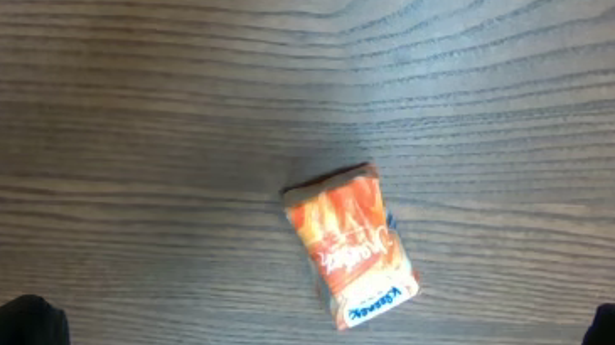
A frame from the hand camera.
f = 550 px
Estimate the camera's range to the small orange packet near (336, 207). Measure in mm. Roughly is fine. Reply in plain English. The depth of the small orange packet near (336, 207) is 275 mm.
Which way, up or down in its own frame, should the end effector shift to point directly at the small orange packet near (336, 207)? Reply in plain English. In the gripper's frame, the vertical direction toward the small orange packet near (336, 207) is down.
